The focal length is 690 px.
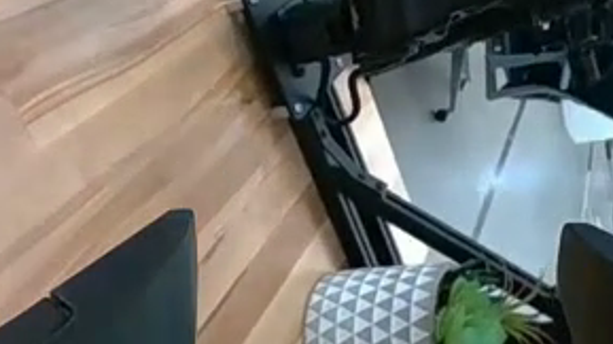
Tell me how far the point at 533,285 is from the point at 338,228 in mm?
205

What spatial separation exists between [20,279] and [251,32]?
1.034ft

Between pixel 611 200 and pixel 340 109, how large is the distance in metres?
5.128

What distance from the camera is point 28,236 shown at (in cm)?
41.9

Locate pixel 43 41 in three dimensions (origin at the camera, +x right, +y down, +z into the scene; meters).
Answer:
(-0.166, -0.083, 0.444)

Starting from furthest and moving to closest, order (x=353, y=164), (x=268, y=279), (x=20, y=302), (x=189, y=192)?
(x=353, y=164) → (x=268, y=279) → (x=189, y=192) → (x=20, y=302)

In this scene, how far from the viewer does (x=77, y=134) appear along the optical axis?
0.458 meters

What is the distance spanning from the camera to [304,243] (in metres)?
0.677

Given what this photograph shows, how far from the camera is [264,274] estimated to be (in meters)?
0.614

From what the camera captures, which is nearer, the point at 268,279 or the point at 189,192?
the point at 189,192

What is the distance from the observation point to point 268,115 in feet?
2.143

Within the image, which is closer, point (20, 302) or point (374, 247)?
point (20, 302)

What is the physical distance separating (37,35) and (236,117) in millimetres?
205

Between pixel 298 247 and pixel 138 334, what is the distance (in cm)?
60.2

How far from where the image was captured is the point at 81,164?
0.458m

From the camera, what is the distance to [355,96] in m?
0.736

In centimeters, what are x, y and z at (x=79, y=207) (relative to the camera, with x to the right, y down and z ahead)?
(-14.4, 2.2, 45.3)

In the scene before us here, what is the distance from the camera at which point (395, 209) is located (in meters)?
0.683

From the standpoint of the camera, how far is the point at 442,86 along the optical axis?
3.494m

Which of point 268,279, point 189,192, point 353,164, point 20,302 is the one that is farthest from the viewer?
point 353,164

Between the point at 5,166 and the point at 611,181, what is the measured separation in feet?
17.934

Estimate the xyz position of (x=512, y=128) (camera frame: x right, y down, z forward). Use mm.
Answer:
(1358, -288, 4433)
